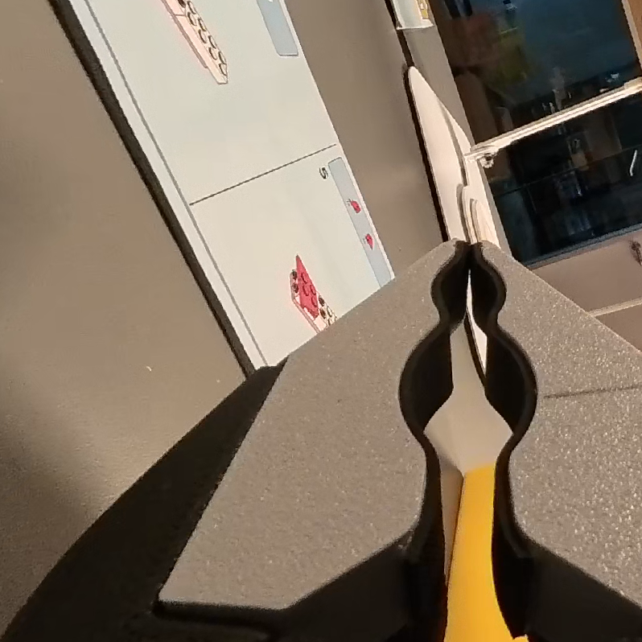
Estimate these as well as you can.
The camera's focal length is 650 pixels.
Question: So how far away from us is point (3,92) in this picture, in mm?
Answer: 133 millimetres

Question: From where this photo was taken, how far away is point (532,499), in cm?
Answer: 7.2 centimetres

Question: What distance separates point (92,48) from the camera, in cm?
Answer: 15.4 centimetres

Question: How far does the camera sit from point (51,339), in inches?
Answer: 5.0 inches

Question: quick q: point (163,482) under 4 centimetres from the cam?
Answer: no

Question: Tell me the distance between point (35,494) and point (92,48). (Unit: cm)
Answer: 9.5 centimetres

